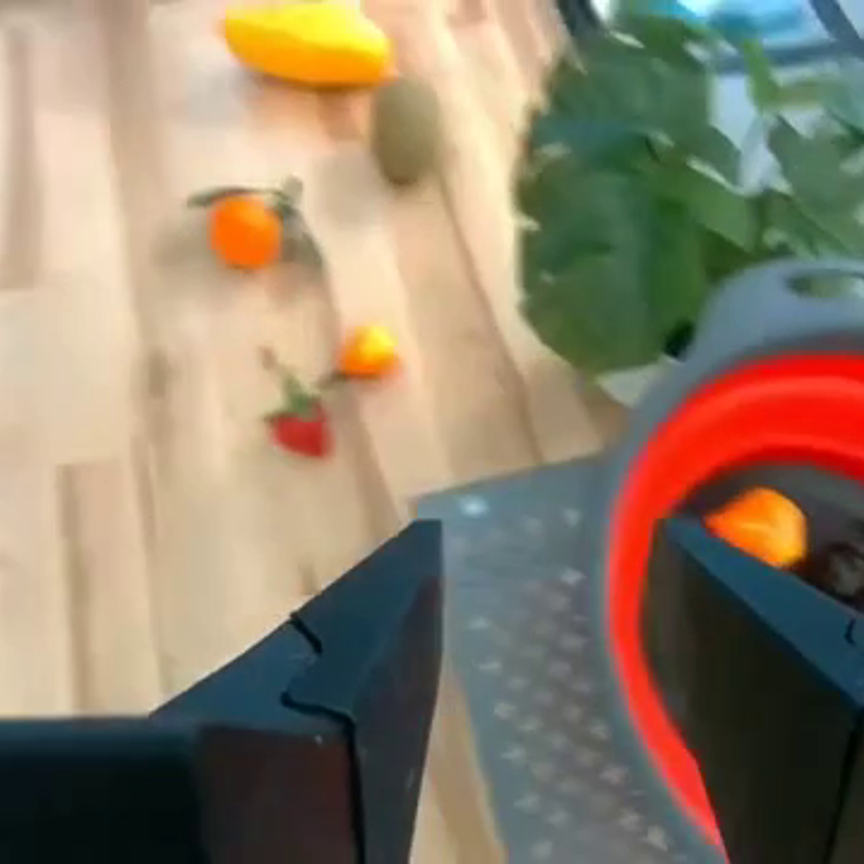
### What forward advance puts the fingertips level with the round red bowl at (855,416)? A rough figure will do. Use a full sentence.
To be level with the round red bowl at (855,416), the gripper must still advance 0.18 m.

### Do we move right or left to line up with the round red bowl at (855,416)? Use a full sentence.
From the hand's current position, the round red bowl at (855,416) is to the right.

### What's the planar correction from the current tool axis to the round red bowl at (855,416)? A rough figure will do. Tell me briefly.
It's 0.13 m to the right and 0.04 m down.

